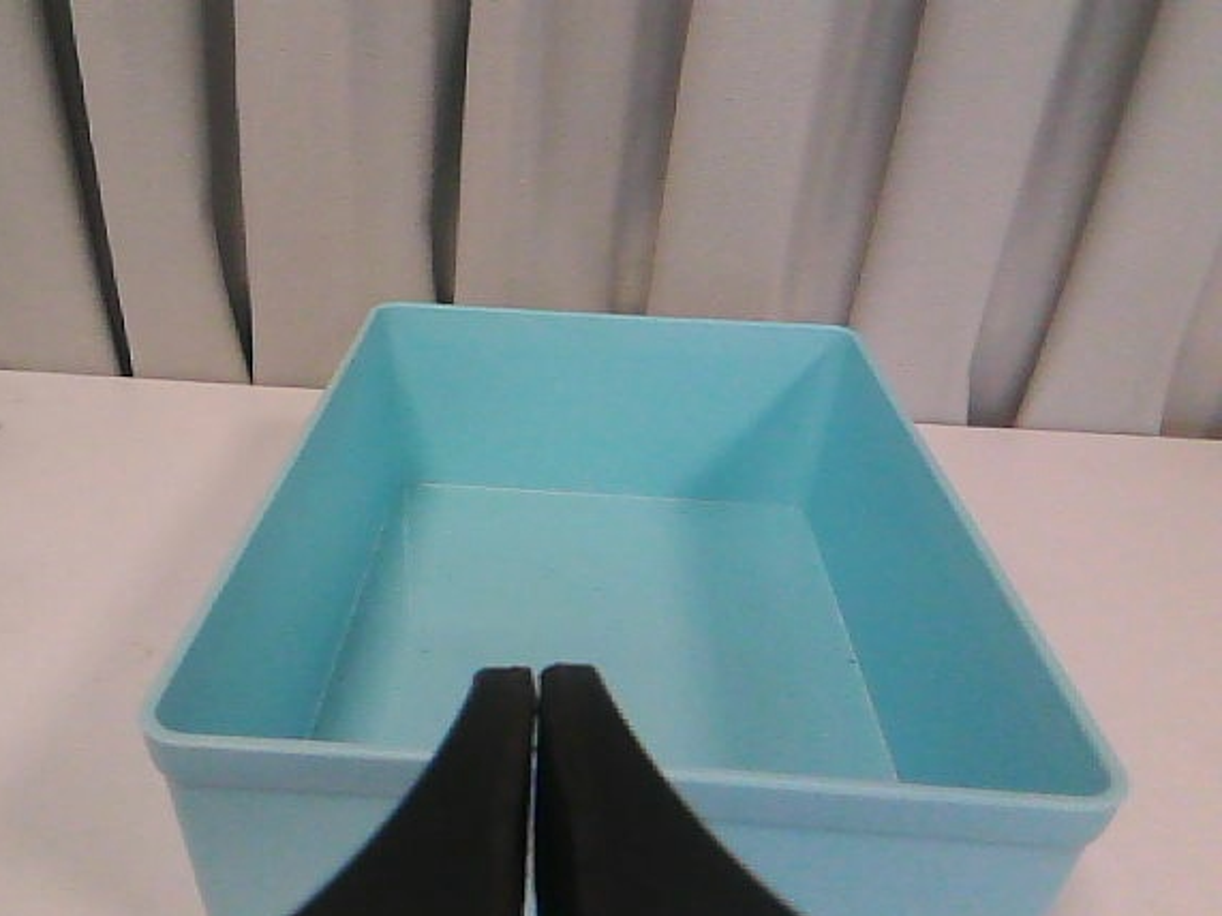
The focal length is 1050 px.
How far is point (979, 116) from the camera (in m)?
0.556
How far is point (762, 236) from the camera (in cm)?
59.4
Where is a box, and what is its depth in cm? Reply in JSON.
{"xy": [692, 508], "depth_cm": 55.7}
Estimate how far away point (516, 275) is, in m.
0.622
